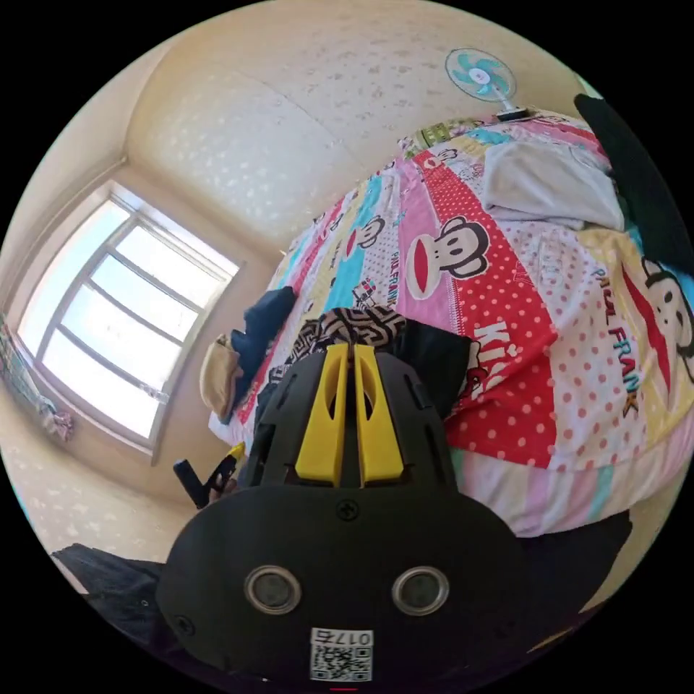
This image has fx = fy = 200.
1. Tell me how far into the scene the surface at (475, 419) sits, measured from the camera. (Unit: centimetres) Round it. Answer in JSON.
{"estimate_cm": 17}
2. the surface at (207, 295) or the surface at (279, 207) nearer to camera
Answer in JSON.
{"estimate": "surface at (279, 207)"}
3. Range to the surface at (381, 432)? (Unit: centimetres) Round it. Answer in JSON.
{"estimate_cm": 7}
